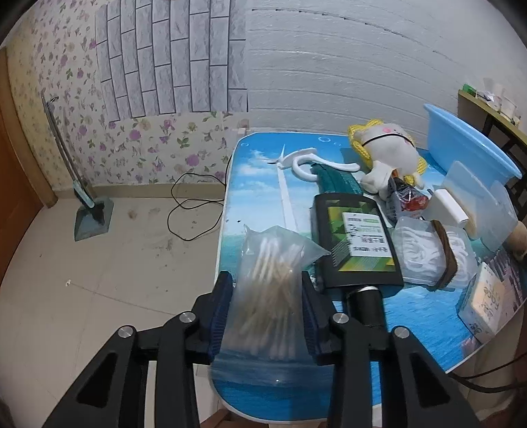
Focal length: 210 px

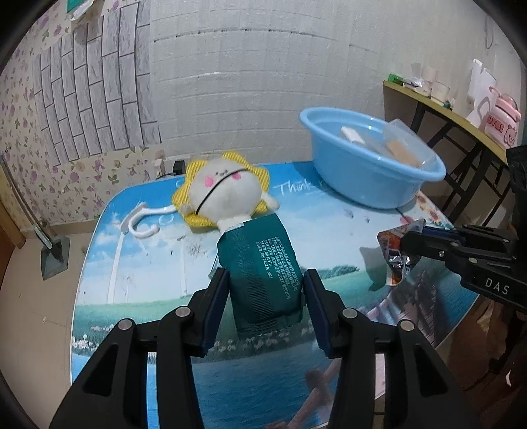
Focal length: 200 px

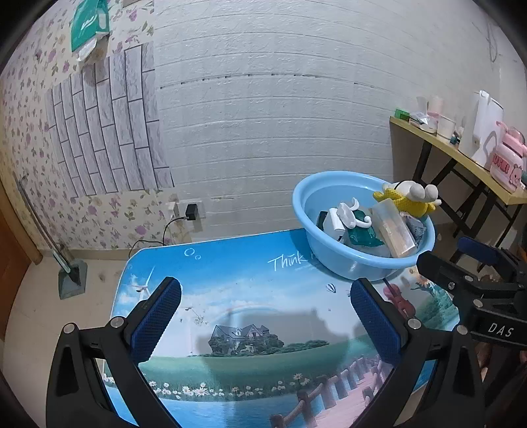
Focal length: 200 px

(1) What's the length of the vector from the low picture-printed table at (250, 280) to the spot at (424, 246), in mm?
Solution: Around 273 millimetres
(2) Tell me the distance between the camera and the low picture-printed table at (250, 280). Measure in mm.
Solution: Around 305 millimetres
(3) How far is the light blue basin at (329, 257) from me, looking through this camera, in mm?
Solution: Around 277 millimetres
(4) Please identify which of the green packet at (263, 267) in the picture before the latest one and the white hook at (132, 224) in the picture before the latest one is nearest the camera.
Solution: The green packet
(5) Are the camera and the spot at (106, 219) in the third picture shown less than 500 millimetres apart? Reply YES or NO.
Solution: NO
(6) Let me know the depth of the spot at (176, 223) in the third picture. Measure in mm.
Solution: Around 876 millimetres
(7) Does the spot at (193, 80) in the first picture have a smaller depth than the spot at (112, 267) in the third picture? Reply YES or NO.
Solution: YES
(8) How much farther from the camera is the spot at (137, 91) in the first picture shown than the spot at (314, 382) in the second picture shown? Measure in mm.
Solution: 526 millimetres
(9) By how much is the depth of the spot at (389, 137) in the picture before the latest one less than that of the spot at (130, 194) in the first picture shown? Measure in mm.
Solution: 805 millimetres
